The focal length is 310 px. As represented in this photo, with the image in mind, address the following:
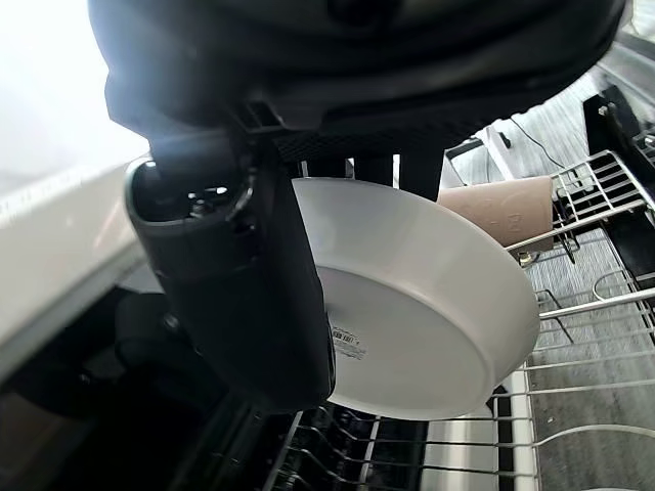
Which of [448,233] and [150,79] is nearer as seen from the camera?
[150,79]

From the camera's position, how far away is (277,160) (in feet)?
0.20

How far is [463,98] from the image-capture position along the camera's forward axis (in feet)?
0.15

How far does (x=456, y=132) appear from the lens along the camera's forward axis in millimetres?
69

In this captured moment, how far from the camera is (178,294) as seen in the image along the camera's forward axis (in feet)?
0.20

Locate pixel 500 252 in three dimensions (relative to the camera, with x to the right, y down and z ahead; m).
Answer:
(0.067, -0.001, 0.117)

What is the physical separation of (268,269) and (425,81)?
0.04 meters

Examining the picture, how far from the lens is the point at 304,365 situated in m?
0.07

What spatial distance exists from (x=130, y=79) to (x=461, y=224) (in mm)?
104

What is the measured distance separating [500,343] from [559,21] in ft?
0.37

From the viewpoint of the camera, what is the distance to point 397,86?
0.04 meters

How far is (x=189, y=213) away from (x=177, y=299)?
0.02 m

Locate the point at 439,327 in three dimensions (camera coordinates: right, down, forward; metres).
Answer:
(0.042, 0.027, 0.114)

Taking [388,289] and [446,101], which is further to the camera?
[388,289]

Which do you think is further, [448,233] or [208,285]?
[448,233]

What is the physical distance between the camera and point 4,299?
0.12 meters

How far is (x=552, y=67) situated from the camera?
0.138 ft

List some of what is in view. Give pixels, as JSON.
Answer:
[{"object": "wire tines", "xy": [573, 308]}, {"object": "plate", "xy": [440, 297]}]
